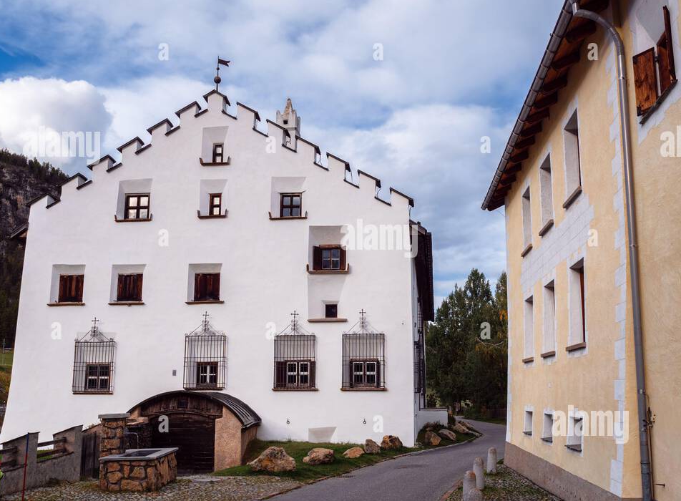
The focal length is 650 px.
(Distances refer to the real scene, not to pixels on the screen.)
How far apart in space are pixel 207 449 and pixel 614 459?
50.6 feet

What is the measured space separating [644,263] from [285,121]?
102 ft

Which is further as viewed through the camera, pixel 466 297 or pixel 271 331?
pixel 466 297

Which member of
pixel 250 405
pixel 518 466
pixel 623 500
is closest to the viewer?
pixel 623 500

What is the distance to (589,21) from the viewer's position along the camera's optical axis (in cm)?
1020

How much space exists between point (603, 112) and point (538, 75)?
2.00m

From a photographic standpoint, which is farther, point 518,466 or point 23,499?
point 518,466

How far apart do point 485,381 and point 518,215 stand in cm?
3712

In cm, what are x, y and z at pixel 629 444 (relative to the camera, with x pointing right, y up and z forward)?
(387, -260, 840)

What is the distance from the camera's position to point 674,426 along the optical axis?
289 inches

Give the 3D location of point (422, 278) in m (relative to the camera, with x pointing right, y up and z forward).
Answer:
(4.39, -1.51, 34.36)

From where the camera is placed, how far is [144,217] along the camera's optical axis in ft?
92.3

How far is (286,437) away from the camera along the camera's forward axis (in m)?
24.8

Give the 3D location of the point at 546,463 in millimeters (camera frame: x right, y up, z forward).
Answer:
(4254, -4402, 13042)

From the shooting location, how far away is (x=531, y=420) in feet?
50.7

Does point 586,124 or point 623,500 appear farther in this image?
point 586,124

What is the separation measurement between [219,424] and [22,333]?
1137 cm

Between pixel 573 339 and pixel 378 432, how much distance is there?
1412 centimetres

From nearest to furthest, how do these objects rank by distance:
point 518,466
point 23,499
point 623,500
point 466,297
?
point 623,500 → point 23,499 → point 518,466 → point 466,297

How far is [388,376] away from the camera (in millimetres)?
24923

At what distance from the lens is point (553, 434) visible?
12.7m

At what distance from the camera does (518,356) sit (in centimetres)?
1711

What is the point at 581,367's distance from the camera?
36.1 feet
